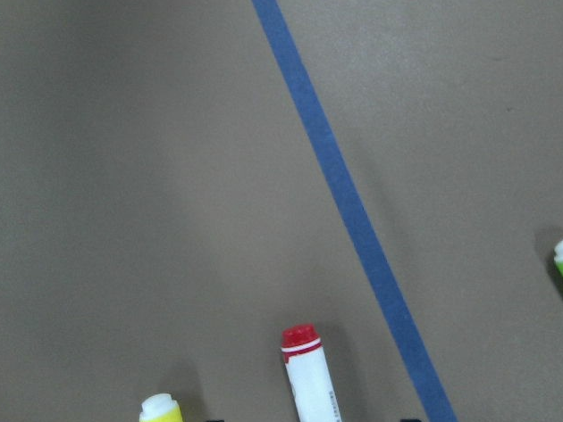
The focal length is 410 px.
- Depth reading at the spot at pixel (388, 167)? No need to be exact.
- I'd say 17 centimeters.
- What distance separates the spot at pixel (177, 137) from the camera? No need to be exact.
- It's about 18 centimeters away.
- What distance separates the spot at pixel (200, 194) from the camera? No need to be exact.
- Roughly 18 centimeters from the viewpoint.
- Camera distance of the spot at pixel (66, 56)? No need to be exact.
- The depth is 19 centimeters.
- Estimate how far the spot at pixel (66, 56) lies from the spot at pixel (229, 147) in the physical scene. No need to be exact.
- Looks like 9 centimeters.
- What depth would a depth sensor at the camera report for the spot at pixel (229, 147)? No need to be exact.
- Its depth is about 18 centimeters.
